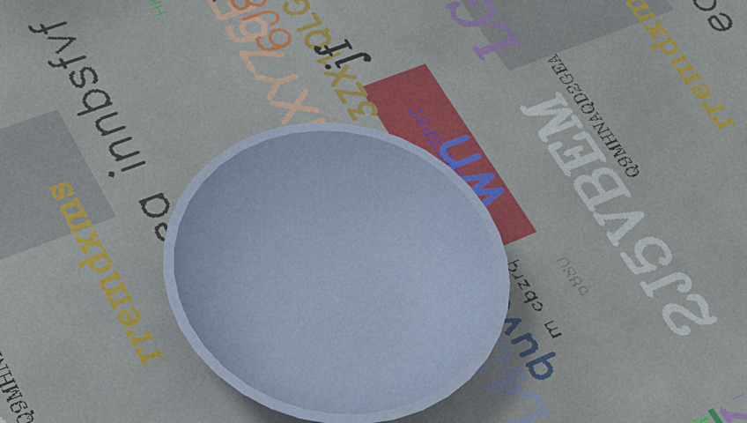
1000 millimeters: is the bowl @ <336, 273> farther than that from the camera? no
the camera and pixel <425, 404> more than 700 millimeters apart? no
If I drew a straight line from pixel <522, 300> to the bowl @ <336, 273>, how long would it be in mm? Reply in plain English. 57 millimeters
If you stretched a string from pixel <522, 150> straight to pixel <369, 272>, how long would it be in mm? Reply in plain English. 72 millimeters or so.
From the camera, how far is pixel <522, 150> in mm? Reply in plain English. Estimated at 585 millimeters.
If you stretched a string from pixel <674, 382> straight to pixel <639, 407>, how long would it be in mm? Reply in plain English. roughly 15 millimeters
